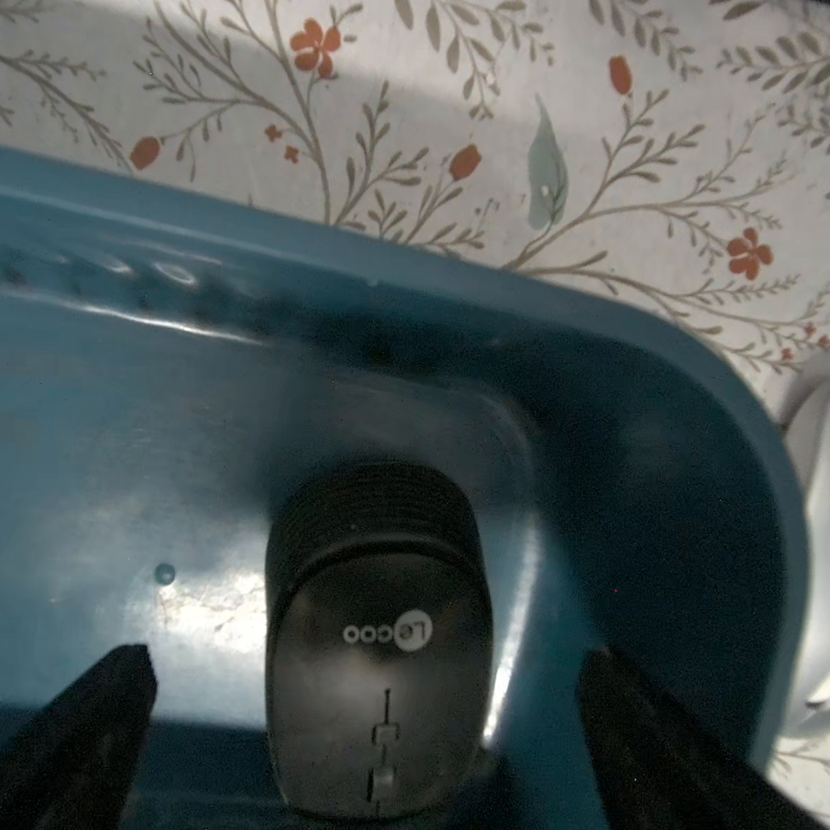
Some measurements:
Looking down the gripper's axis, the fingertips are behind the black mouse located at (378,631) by 1.0 cm.
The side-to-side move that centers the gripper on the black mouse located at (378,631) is 0.1 cm right.
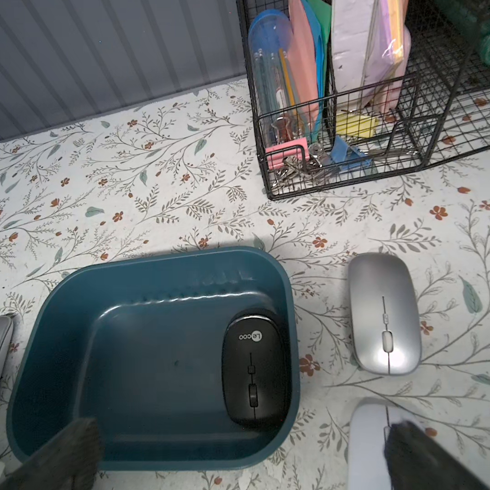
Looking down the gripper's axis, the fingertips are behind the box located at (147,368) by 17.2 cm.
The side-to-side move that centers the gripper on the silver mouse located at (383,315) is 11.9 cm right.
